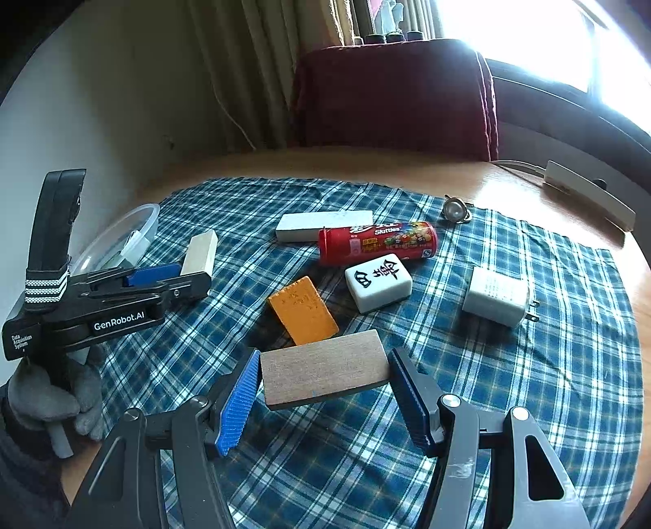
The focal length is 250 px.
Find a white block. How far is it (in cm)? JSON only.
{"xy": [381, 281], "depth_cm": 16.1}
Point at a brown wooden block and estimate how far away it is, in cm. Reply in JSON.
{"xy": [308, 373], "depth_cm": 10.8}
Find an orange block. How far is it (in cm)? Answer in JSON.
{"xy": [299, 305], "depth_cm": 15.8}
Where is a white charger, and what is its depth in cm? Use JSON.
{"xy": [500, 298], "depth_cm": 13.1}
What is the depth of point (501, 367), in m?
0.12
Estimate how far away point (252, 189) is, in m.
0.35
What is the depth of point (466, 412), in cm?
6.4
